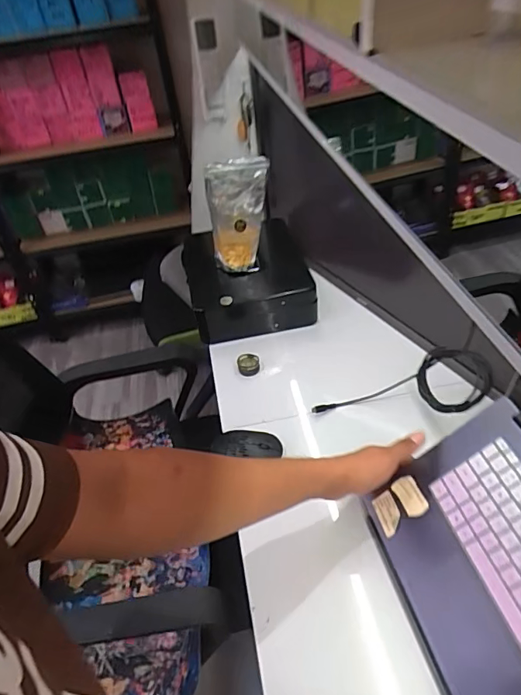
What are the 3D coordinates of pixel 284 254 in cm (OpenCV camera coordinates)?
(5.3, -20.2, 103.4)

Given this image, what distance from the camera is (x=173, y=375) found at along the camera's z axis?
1.792 m

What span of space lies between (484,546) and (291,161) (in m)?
0.795

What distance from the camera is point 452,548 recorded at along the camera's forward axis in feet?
1.811

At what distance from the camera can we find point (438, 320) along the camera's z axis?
3.372ft

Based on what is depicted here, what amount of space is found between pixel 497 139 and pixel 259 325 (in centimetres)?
72.0

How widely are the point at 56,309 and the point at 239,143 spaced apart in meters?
1.262

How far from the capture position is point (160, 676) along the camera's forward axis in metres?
0.750

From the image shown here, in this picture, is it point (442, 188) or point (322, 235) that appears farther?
point (442, 188)

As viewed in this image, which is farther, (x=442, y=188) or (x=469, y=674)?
(x=442, y=188)

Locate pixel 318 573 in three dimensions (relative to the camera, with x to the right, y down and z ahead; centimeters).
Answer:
(7.3, 28.5, 59.8)

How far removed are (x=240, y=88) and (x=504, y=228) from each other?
1680mm

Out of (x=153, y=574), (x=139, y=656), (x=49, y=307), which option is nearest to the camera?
(x=139, y=656)

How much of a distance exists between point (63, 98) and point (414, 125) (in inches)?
47.41

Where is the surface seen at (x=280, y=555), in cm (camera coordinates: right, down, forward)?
(2.6, 27.2, 62.0)

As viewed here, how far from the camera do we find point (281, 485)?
496mm

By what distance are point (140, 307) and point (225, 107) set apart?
1137 millimetres

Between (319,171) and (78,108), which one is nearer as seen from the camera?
(319,171)

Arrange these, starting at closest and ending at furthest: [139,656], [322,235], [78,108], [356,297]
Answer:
[139,656]
[356,297]
[322,235]
[78,108]

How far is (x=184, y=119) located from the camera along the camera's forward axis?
4.417ft

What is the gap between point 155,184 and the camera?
5.400 feet

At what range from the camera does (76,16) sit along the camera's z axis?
47.45 inches

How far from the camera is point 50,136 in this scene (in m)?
1.465
